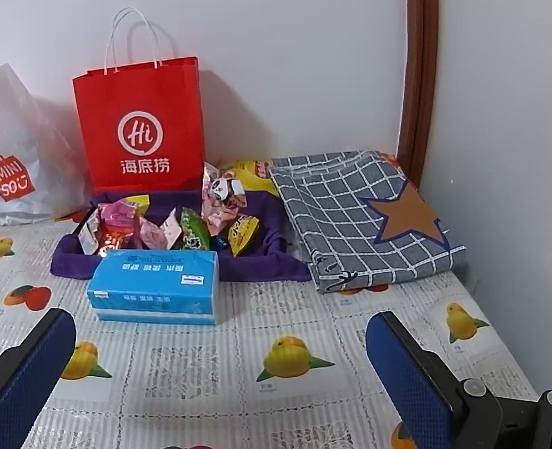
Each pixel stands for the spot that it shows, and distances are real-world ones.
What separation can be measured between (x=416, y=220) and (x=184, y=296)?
399 mm

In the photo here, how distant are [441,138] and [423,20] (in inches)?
10.06

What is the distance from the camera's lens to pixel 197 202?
62.5cm

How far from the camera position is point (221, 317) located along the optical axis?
1.367 ft

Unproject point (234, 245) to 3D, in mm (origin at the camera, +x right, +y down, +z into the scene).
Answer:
(-63, 31, 512)

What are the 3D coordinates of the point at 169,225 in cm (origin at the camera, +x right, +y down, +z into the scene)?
(-16.5, 0.3, 51.6)

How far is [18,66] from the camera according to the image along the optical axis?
51.7 centimetres

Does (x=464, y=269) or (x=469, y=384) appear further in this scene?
(x=464, y=269)

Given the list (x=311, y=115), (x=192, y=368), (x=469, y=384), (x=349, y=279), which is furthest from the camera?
(x=311, y=115)

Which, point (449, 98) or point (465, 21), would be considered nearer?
point (465, 21)

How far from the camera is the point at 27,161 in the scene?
19.48 inches

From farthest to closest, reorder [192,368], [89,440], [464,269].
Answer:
[464,269] → [192,368] → [89,440]

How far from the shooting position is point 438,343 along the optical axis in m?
0.373

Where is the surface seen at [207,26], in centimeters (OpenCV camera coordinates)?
(-12.0, -38.2, 57.3)

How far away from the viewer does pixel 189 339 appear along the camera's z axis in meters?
0.380

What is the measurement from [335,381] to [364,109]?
0.586 meters

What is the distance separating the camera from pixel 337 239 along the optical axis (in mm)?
513

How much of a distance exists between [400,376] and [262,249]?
0.434 m

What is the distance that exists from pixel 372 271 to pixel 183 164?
0.377 meters

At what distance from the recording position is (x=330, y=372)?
0.347 meters

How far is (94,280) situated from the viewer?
37.2cm

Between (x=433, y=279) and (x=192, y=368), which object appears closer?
(x=192, y=368)

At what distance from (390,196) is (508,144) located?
0.816 ft
